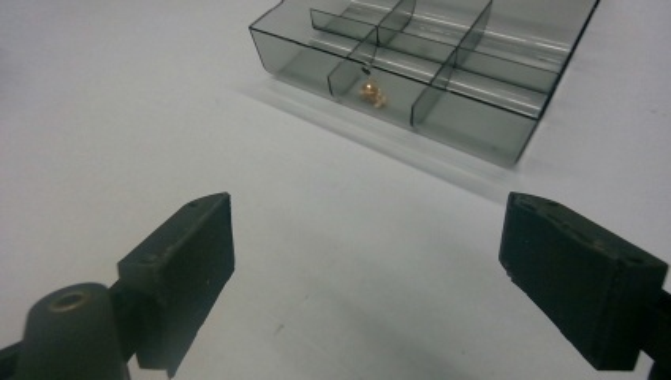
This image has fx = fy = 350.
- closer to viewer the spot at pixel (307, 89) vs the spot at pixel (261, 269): The spot at pixel (261, 269)
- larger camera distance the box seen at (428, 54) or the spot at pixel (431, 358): The box seen at (428, 54)
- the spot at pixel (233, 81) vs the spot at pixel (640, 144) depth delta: 8.0 centimeters
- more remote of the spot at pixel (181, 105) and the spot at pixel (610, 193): The spot at pixel (181, 105)
